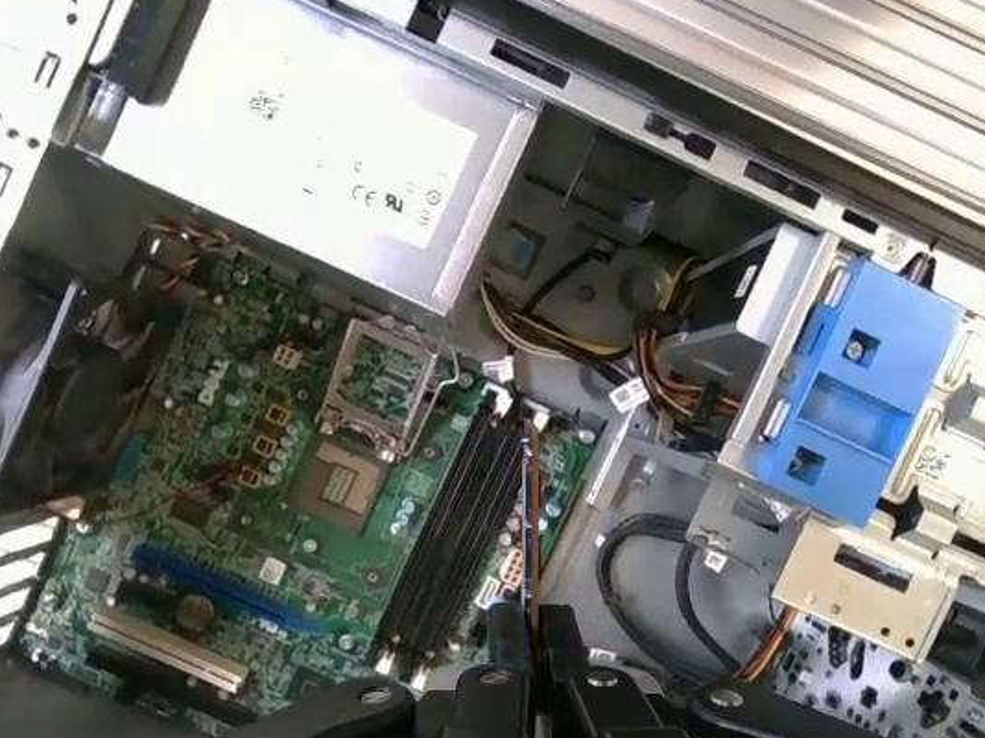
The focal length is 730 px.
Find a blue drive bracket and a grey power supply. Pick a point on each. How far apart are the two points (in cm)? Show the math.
Blue drive bracket: at (860, 395), depth: about 24.5 cm
Grey power supply: at (314, 144), depth: about 24.5 cm
Gap across the image: about 20.3 cm
Depth gap = 24.5 - 24.5 = 0.0 cm
Straight-line distance = sqrt(gap across the image^2 + depth gap^2) = sqrt(20.3^2 + 0.0^2) = 20.3 cm
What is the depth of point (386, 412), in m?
0.392
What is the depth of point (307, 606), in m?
0.387
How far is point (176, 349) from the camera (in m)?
0.387
